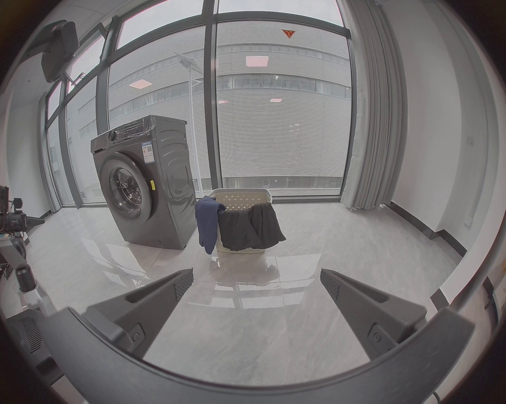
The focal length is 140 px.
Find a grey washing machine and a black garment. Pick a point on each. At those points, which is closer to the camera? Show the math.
Grey washing machine: pixel (141, 159), depth ≈ 57.0 cm
Black garment: pixel (253, 227), depth ≈ 68.8 cm
Comparison: 57.0 < 68.8
Closer to the camera: grey washing machine
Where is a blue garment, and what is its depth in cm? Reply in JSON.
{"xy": [206, 208], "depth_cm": 66.2}
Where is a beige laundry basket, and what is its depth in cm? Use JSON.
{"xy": [234, 198], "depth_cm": 93.1}
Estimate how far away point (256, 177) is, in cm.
144.9
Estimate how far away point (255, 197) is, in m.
0.921
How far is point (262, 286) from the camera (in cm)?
63.1
